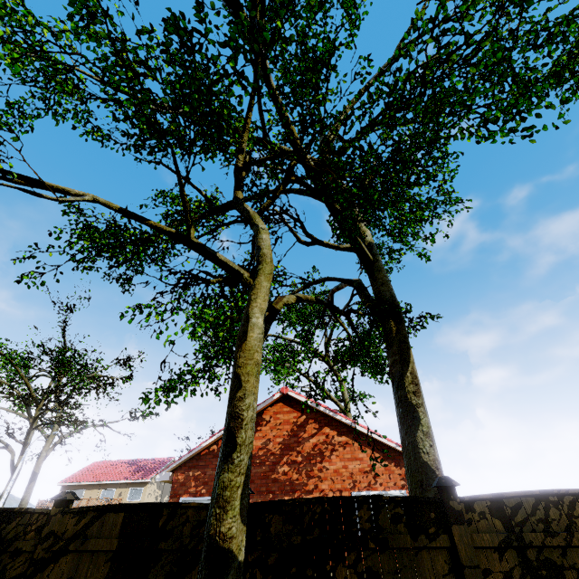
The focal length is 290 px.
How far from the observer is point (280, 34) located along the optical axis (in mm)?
3561

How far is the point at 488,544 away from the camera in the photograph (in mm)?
3654

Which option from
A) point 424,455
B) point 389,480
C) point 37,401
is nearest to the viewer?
point 424,455

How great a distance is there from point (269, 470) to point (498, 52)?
16.3 meters

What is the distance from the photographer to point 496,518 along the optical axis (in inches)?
150

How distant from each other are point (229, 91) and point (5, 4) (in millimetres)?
17770

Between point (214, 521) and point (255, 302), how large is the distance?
2769mm

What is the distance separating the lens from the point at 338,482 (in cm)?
1134

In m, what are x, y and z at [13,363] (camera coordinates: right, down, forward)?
(-26.40, 7.04, 27.66)

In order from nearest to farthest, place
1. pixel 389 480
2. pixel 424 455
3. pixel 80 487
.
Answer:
pixel 424 455, pixel 389 480, pixel 80 487

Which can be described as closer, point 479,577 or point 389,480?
point 479,577

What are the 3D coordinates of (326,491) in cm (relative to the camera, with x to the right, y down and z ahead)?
(142, 785, 1124)

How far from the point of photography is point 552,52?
349 inches

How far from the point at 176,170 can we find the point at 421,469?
333 inches

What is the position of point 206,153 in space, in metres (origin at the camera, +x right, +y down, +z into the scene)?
(-1.60, -2.63, 5.60)

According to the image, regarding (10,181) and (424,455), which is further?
(424,455)

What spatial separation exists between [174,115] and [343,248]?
27.0 feet

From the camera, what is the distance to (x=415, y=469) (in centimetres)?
699

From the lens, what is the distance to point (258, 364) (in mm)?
4078

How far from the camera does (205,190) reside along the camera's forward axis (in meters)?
22.0

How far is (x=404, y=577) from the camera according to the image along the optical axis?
11.9ft

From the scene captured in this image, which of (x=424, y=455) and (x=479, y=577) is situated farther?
(x=424, y=455)

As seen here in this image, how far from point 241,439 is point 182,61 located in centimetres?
883
